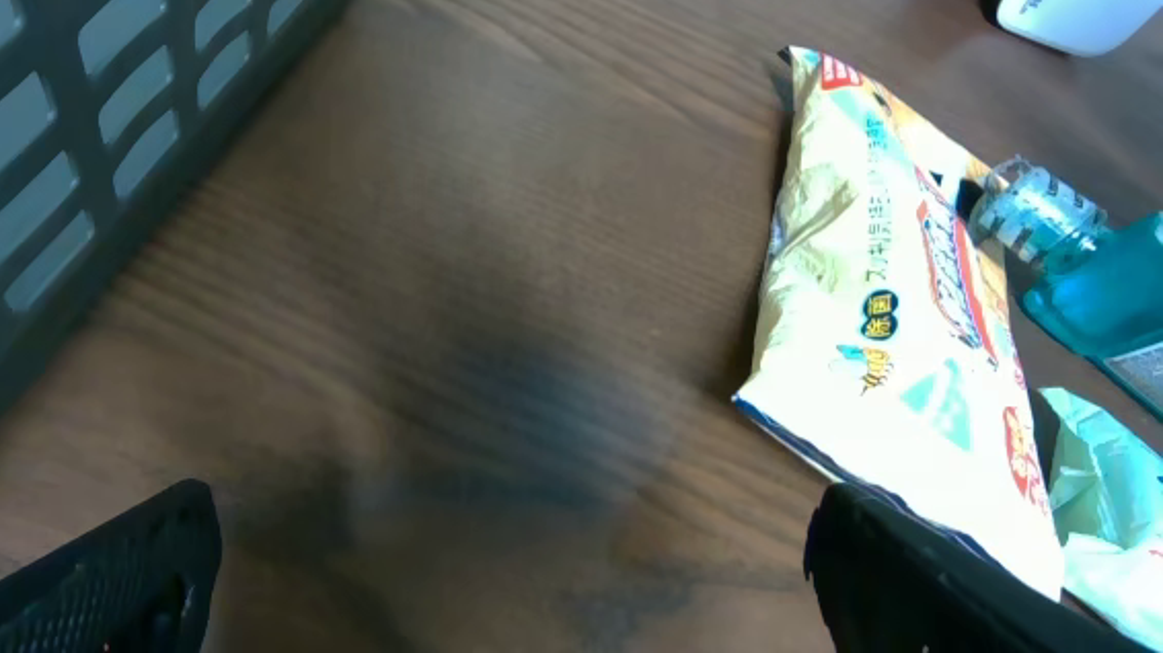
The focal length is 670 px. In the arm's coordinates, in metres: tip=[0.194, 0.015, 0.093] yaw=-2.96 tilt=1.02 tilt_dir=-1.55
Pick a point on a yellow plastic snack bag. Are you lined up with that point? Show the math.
Yellow plastic snack bag: pixel (882, 389)
Going straight down, the gripper lands at: (409, 598)
Gap right in the image ≈ 0.132 m
Gap up in the image ≈ 0.057 m
Image right, in the arm's axes = (cos(yaw), sin(yaw)) = (cos(-2.96), sin(-2.96)) = (-0.984, -0.181)
Image up, in the arm's axes = (-sin(yaw), cos(yaw)) = (0.181, -0.984)
Move = gap right × image right + gap up × image up = 0.132 × (-0.984, -0.181) + 0.057 × (0.181, -0.984) = (-0.120, -0.080) m
Goal = tip + move = (0.194, 0.015) + (-0.120, -0.080) = (0.074, -0.065) m
Distance to move = √((-0.120)² + (-0.080)²) = 0.144 m
Lined up (within 0.02 m)? 0.144 ≥ 0.02, so no
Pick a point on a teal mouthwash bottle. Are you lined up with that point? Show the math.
Teal mouthwash bottle: pixel (1092, 300)
Going straight down, the gripper lands at: (409, 598)
Gap right in the image ≈ 0.268 m
Gap up in the image ≈ 0.116 m
Image right, in the arm's axes = (cos(yaw), sin(yaw)) = (cos(-2.96), sin(-2.96)) = (-0.984, -0.181)
Image up, in the arm's axes = (-sin(yaw), cos(yaw)) = (0.181, -0.984)
Move = gap right × image right + gap up × image up = 0.268 × (-0.984, -0.181) + 0.116 × (0.181, -0.984) = (-0.243, -0.163) m
Goal = tip + move = (0.194, 0.015) + (-0.243, -0.163) = (-0.049, -0.148) m
Distance to move = √((-0.243)² + (-0.163)²) = 0.293 m
Lined up (within 0.02 m)? 0.293 ≥ 0.02, so no
